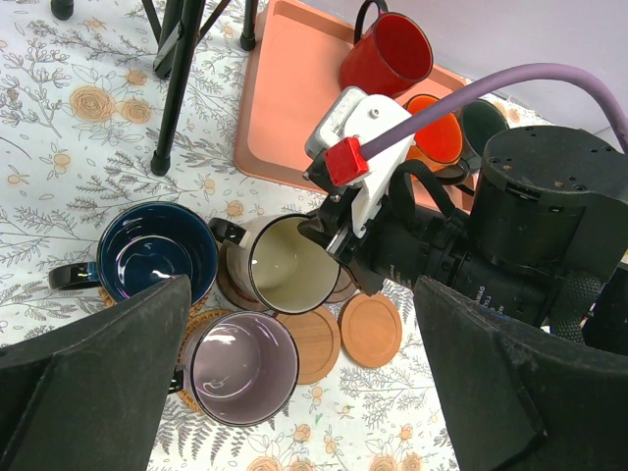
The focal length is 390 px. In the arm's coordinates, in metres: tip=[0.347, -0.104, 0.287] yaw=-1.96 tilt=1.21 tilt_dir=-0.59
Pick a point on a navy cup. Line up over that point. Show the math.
Navy cup: at (158, 240)
Spot straight below the gripper: (179, 323)
Gap right in the image ≈ -0.031 m
Gap up in the image ≈ 0.075 m
Image right, in the arm's axes = (cos(yaw), sin(yaw)) = (cos(-1.96), sin(-1.96)) = (-0.379, -0.925)
Image up, in the arm's axes = (-sin(yaw), cos(yaw)) = (0.925, -0.379)
Move = gap right * image right + gap up * image up = -0.031 * (-0.379, -0.925) + 0.075 * (0.925, -0.379) = (0.081, 0.000) m
Target = tip + move = (0.347, -0.104) + (0.081, 0.000) = (0.428, -0.104) m
Length of the move = sqrt(0.081^2 + 0.000^2) = 0.081 m
Lined up before moving (within 0.02 m)? 0.081 >= 0.02, so no
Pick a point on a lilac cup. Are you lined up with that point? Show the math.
Lilac cup: at (240, 357)
Spot straight below the gripper: (179, 323)
Gap right in the image ≈ 0.055 m
Gap up in the image ≈ -0.031 m
Image right, in the arm's axes = (cos(yaw), sin(yaw)) = (cos(-1.96), sin(-1.96)) = (-0.379, -0.925)
Image up, in the arm's axes = (-sin(yaw), cos(yaw)) = (0.925, -0.379)
Move = gap right * image right + gap up * image up = 0.055 * (-0.379, -0.925) + (-0.031) * (0.925, -0.379) = (-0.050, -0.039) m
Target = tip + move = (0.347, -0.104) + (-0.050, -0.039) = (0.297, -0.143) m
Length of the move = sqrt((-0.050)^2 + (-0.039)^2) = 0.063 m
Lined up (within 0.02 m)? 0.063 >= 0.02, so no
